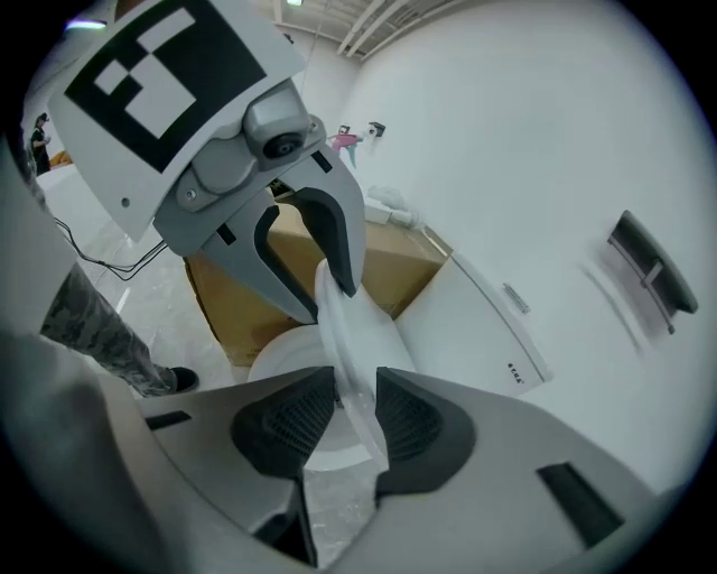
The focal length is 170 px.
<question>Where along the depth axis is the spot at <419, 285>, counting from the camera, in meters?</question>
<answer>Estimated at 0.518 m.</answer>
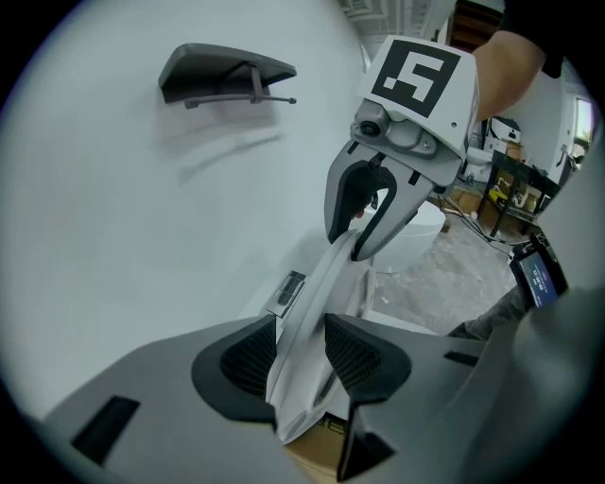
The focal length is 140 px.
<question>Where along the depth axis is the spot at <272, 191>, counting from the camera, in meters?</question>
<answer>Estimated at 0.394 m.</answer>
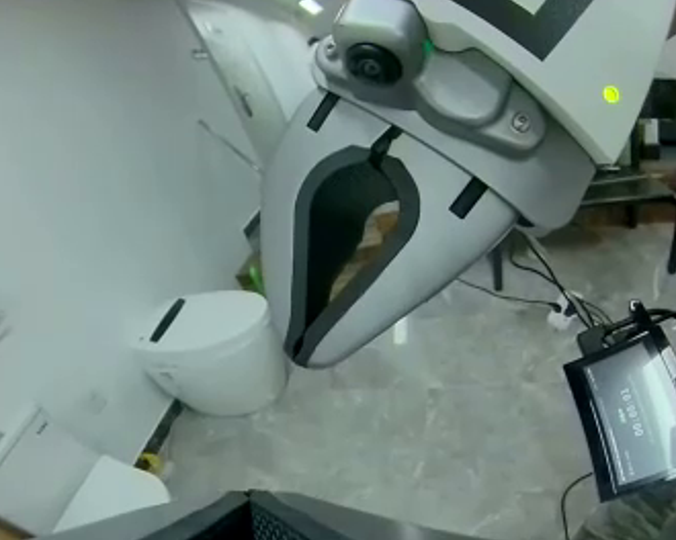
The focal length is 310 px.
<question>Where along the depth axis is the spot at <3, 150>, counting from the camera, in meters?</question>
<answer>Estimated at 0.797 m.</answer>
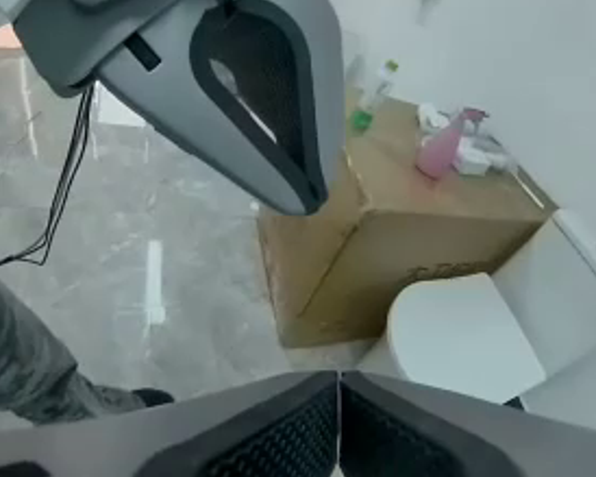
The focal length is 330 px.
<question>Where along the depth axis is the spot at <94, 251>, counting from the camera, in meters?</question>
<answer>Estimated at 1.087 m.</answer>
